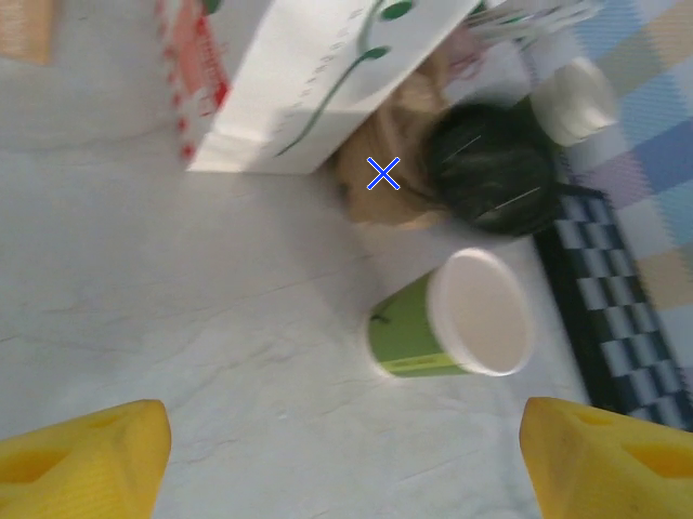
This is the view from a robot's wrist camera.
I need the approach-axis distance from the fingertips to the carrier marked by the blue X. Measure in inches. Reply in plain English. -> 9.7 in from the fingertips.
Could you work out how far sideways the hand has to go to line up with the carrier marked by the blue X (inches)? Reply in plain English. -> It's 1.3 in right.
